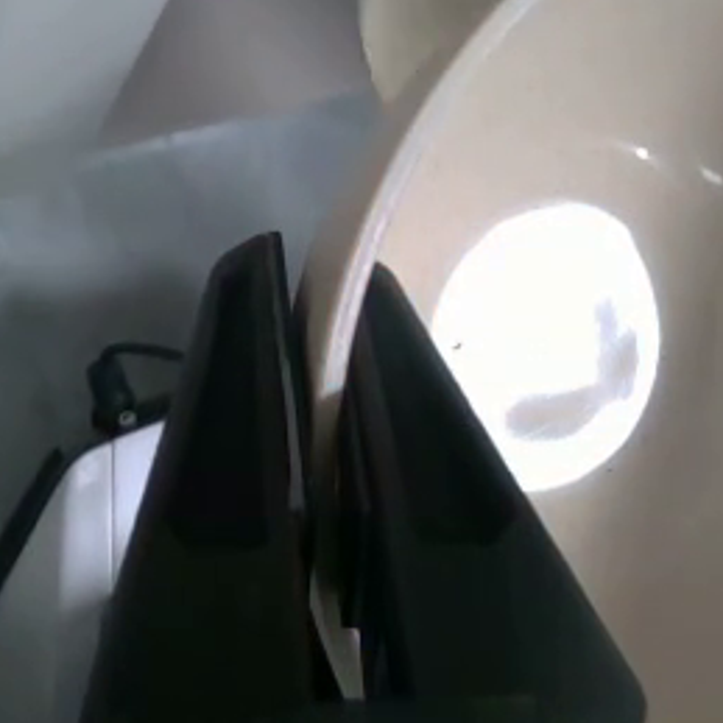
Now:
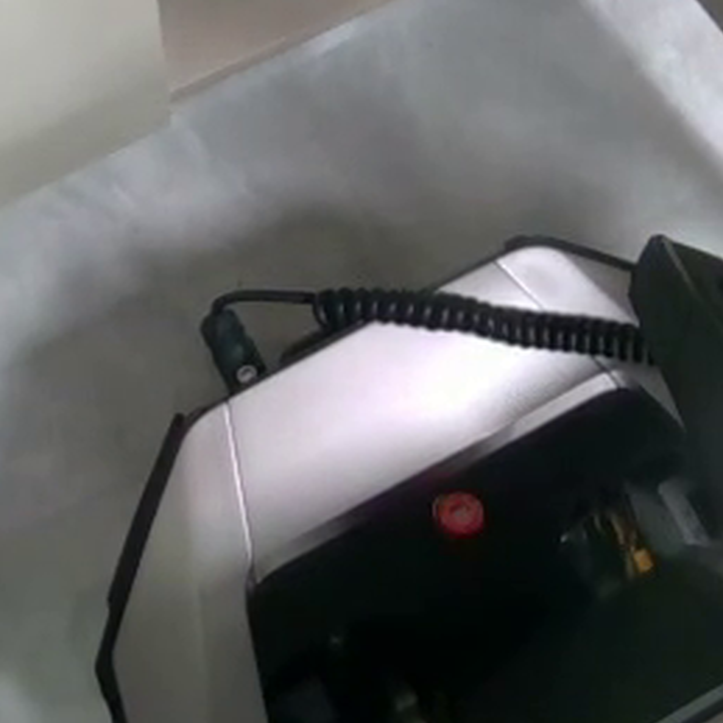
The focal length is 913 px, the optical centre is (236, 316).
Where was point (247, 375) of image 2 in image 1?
[127, 420]
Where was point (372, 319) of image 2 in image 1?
hidden
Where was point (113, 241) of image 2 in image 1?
out of view
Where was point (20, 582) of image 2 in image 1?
out of view
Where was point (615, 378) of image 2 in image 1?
hidden
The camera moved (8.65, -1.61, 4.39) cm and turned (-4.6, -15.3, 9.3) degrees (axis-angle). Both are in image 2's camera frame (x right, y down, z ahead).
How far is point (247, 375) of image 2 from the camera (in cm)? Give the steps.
Same point in image 1: (127, 420)
Lens distortion: small
Without the rotation = (127, 420) rotated by (4.6, 15.3, -9.3) degrees = (384, 343)
Disparity in x = 384 − 247 = 137 px
Pixels from centre = 384 − 236 = 148 px
Depth = (focal length × move right − pixels from centre × move ahead) ÷ disparity = (913 × 8.65 − 148 × 4.39) ÷ 137 = (7897.45 − 649.72) ÷ 137 = 7247.73 ÷ 137 = 52.9 cm
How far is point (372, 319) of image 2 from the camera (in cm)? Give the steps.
Same point in image 1: hidden, so can't triangulate
Depth ≈ 50.9 cm
